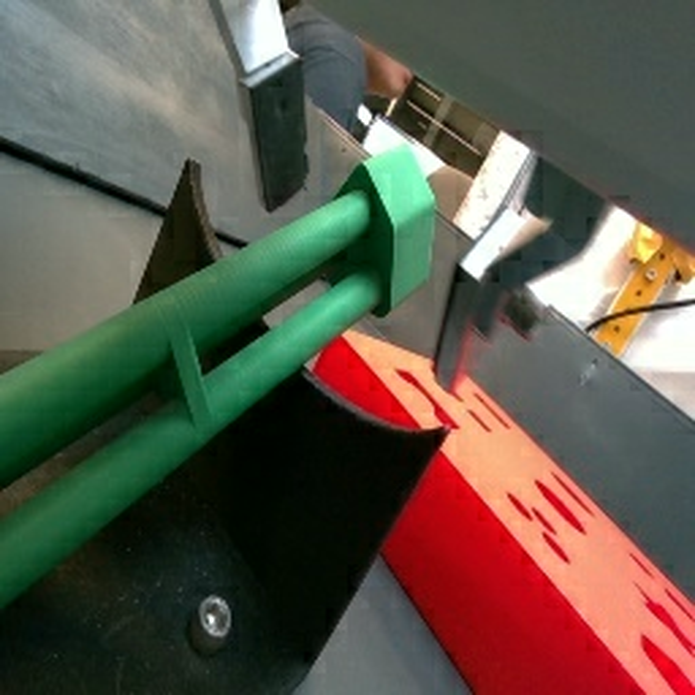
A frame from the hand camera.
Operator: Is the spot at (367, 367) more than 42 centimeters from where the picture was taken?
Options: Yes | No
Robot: No
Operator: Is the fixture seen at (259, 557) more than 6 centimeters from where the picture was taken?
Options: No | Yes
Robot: Yes
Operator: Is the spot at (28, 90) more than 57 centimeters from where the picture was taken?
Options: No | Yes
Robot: No
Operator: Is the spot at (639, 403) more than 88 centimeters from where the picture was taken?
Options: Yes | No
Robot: No
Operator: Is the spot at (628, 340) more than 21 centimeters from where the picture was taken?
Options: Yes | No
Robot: Yes
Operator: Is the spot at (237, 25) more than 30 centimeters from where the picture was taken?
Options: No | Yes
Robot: No
